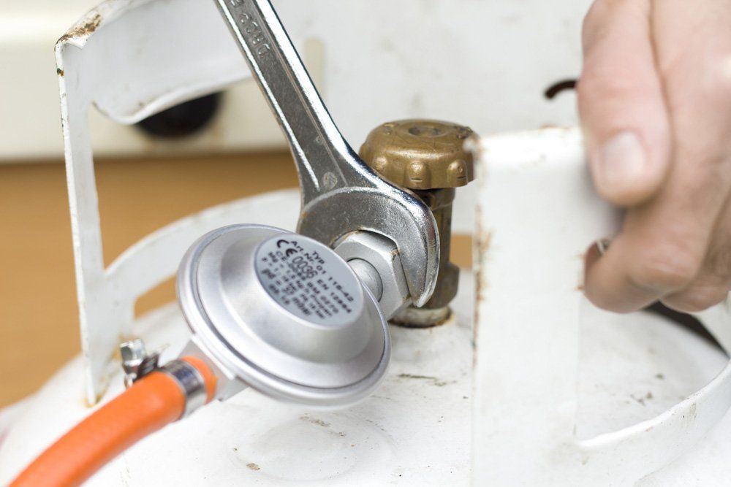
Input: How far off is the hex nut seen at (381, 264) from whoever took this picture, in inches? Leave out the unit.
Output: 17.1
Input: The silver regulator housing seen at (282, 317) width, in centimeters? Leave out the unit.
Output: 7.2
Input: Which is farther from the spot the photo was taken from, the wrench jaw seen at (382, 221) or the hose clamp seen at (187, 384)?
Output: wrench jaw
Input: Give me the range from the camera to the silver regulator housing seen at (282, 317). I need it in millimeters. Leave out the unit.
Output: 372
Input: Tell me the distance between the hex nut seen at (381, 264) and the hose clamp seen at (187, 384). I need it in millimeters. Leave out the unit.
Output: 97
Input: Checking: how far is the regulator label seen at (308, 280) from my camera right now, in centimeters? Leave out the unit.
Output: 38.8
